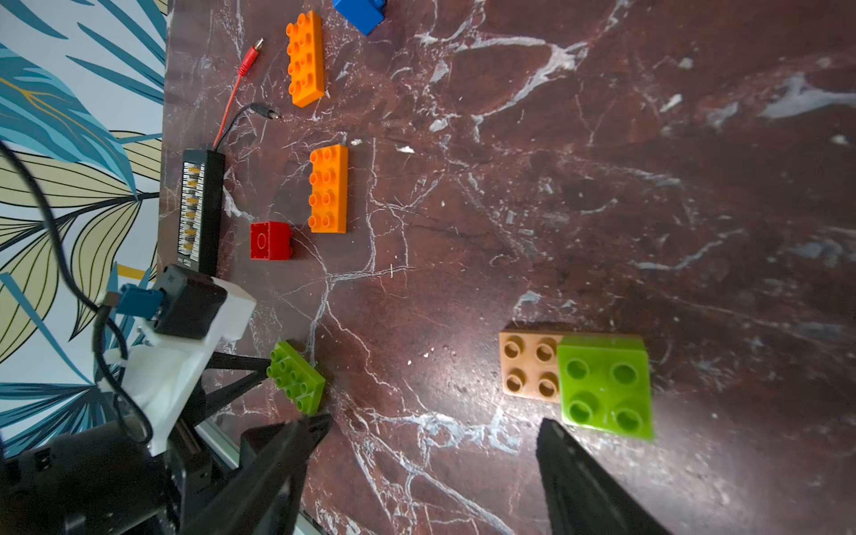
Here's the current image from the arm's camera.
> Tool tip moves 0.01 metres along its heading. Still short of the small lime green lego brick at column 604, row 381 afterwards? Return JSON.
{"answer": true}
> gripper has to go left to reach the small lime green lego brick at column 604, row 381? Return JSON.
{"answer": false}
